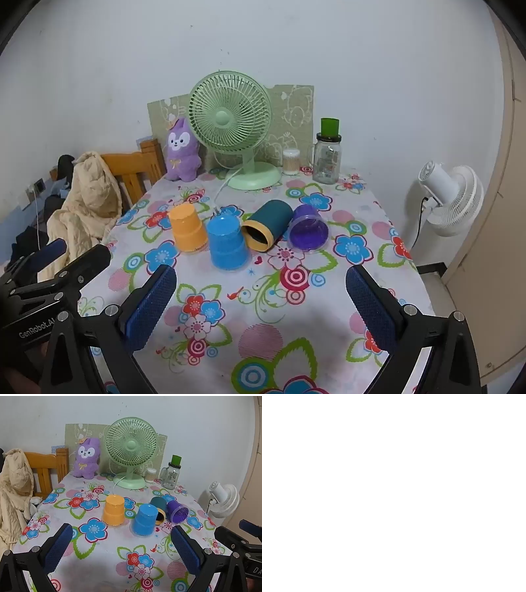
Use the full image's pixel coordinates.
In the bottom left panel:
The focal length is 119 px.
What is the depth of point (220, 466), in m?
0.71
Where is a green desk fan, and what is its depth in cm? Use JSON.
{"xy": [131, 452], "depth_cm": 44.6}
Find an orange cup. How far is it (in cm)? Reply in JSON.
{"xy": [113, 512], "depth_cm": 31.7}
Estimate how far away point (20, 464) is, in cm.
50.9
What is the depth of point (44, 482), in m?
0.67
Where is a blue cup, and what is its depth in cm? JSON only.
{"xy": [144, 520], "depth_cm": 28.8}
